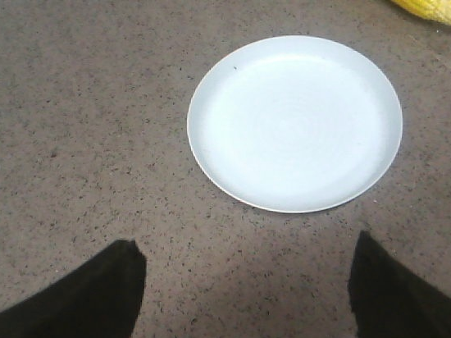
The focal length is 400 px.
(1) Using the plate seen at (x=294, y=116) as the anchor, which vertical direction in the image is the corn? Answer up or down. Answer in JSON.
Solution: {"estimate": "up"}
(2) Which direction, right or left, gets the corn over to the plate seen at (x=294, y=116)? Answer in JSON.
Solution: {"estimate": "left"}
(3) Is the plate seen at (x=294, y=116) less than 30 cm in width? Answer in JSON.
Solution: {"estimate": true}
